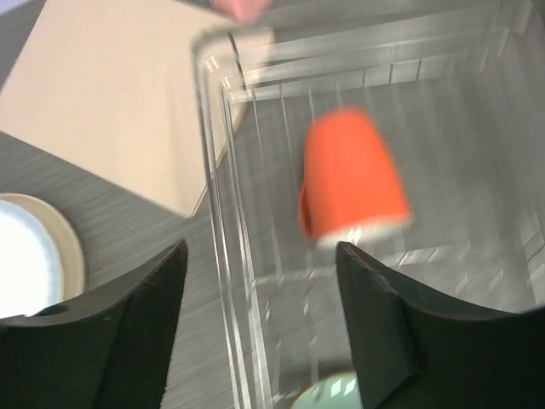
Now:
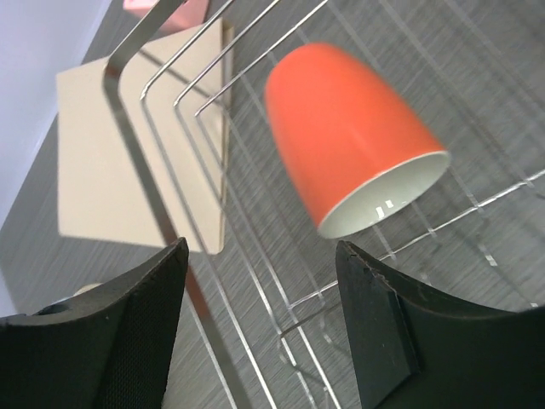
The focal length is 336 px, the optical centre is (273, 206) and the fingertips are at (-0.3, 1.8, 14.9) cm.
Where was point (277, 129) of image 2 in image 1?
[313, 160]
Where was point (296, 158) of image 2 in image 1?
[323, 188]
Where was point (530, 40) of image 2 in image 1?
[462, 170]
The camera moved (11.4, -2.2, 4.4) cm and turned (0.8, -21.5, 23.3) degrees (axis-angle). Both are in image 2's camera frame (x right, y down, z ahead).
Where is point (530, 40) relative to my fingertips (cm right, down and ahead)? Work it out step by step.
In image 1: (462, 170)
Lens distortion: small
Corrected for the turn = (462, 170) rotated by (-0.8, 21.5, -23.3) degrees = (634, 35)
Shift in x = 634 - 530 = 104 px
Pixels from centre = 634 - 273 = 361 px
Depth = (focal length * move right - pixels from centre * move ahead) / shift = (336 * 11.4 - 361 * 4.4) / 104 = (3830.4 - 1588.4) / 104 = 2242 / 104 = 21.6 cm
Right of the camera ≈ 16.8 cm
Down from the camera ≈ -10.9 cm
Offset = (right, down, depth) - fingertips = (16.8, -10.9, 21.6) - (-0.3, 1.8, 14.9) = (17.1, -12.7, 6.7) cm
If I closed now, would that point be between the fingertips? no
